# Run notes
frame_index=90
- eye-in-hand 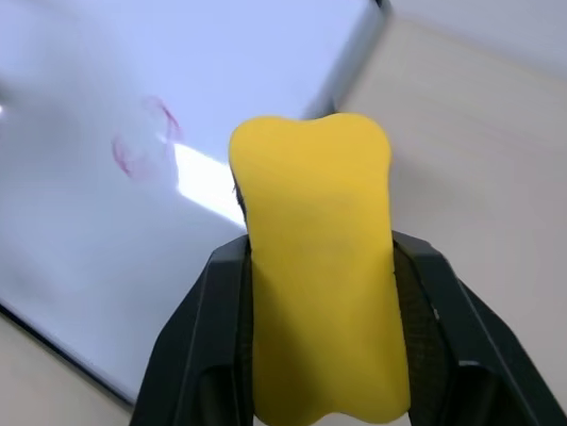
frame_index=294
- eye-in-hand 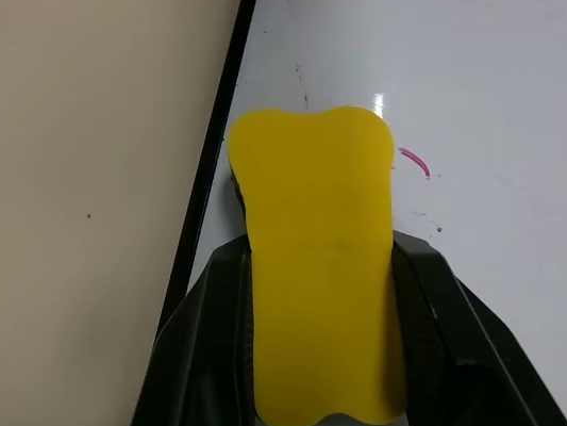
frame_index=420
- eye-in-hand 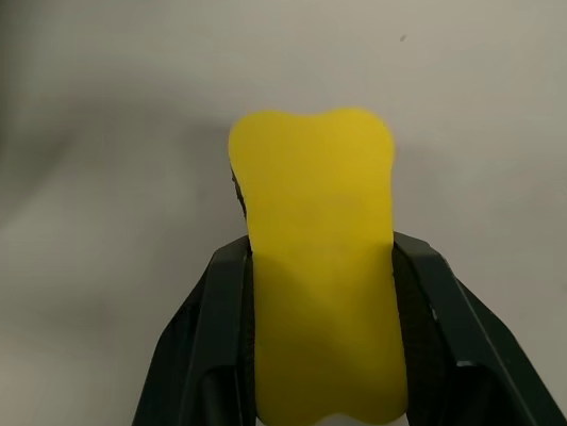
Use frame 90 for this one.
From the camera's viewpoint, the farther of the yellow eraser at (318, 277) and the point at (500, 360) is the yellow eraser at (318, 277).
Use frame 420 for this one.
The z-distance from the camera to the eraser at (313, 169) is 3.6 inches.
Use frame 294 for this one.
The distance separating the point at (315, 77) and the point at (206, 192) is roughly 2.0 inches.
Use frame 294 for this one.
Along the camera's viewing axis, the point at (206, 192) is 4.4 inches out.
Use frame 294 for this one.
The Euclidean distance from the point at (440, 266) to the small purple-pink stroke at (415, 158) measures 2.1 inches.
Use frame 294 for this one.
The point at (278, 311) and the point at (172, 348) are 1.0 inches apart.
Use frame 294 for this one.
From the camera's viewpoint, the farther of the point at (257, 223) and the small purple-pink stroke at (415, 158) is the small purple-pink stroke at (415, 158).
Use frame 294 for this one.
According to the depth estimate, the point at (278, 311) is 3.3 inches from the camera.
